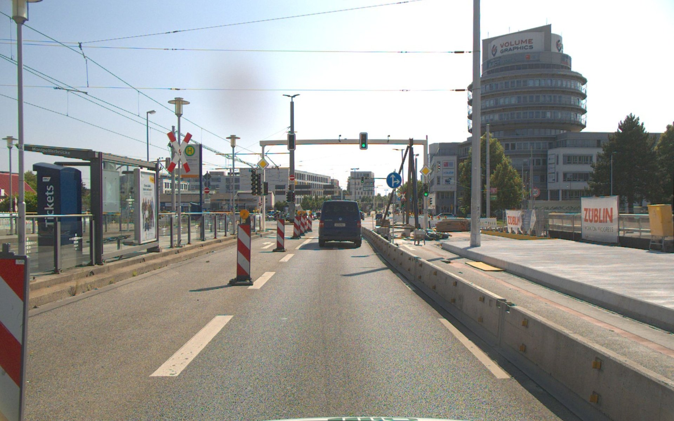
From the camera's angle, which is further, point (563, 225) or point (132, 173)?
point (563, 225)

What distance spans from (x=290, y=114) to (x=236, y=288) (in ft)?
167

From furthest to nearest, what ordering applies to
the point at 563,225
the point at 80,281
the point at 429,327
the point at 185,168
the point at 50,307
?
1. the point at 563,225
2. the point at 185,168
3. the point at 80,281
4. the point at 50,307
5. the point at 429,327

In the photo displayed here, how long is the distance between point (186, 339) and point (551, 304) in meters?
6.04

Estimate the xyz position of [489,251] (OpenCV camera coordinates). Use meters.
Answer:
(4.97, 1.43, 19.14)

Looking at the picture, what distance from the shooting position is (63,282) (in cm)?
997

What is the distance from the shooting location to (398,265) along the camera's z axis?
15666 mm

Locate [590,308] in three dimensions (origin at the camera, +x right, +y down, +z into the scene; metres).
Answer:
(4.18, 1.63, 9.58)

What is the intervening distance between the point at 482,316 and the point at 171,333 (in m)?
3.83

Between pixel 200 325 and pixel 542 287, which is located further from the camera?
pixel 542 287

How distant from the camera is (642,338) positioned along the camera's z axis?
7.35 metres

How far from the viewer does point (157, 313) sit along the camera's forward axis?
8.20 metres

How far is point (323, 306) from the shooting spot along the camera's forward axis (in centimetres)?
907

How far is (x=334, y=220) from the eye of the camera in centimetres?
2370

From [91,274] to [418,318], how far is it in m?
6.75

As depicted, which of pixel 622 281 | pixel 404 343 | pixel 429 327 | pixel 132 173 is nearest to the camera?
pixel 404 343

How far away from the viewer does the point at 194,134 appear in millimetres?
18194

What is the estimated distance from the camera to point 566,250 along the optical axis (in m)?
18.5

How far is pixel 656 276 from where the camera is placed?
11.3m

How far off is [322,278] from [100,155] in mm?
5406

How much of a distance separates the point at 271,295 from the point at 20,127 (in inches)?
190

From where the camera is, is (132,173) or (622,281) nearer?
(622,281)

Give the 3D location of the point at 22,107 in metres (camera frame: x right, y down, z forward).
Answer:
(-5.08, -1.51, 9.00)
